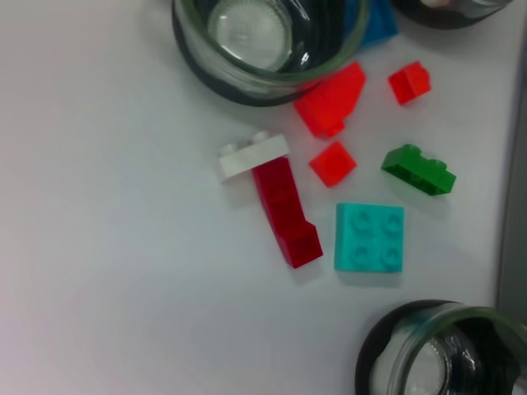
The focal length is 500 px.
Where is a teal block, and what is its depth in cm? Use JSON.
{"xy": [370, 237], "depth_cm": 24.0}
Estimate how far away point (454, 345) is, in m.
0.234
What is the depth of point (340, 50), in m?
0.202
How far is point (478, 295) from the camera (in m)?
0.264
